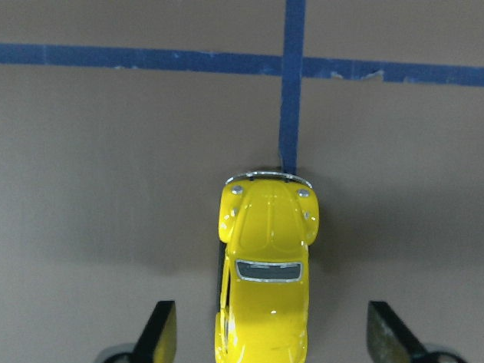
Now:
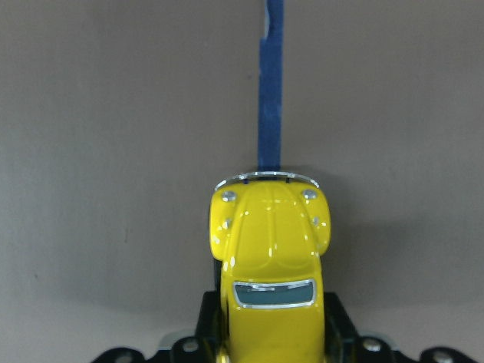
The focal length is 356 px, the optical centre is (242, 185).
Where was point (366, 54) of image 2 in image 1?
[362, 212]
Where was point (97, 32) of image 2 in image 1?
[145, 190]
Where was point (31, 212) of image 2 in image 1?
[84, 328]
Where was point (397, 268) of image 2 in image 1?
out of view
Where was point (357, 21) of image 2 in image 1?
[356, 186]
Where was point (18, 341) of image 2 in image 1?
out of view
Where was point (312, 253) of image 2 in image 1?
moved
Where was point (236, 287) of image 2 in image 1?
moved
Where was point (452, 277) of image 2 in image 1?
out of view
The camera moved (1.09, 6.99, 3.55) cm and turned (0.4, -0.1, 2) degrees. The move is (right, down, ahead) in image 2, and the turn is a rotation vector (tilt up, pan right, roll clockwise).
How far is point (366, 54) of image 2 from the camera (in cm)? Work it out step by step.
Same point in image 1: (362, 212)
Lens distortion: small
Without the rotation = (362, 212) rotated by (-0.4, 0.1, -2) degrees = (364, 210)
Shift in y = 210 − 54 = 156 px
Pixels from centre = 210 − 185 = 25 px
Depth = (focal length × move down − pixels from centre × move ahead) / shift = (356 × 6.99 − 25 × 3.55) / 156 = (2488.44 − 88.75) / 156 = 2399.69 / 156 = 15.4 cm
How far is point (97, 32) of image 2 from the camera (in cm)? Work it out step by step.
Same point in image 1: (145, 190)
Lens distortion: small
Without the rotation = (145, 190) rotated by (-0.4, 0.1, -2) degrees = (146, 196)
Shift in y = 196 − 32 = 164 px
Pixels from centre = 196 − 185 = 11 px
Depth = (focal length × move down − pixels from centre × move ahead) / shift = (356 × 6.99 − 11 × 3.55) / 164 = (2488.44 − 39.05) / 164 = 2449.39 / 164 = 14.9 cm
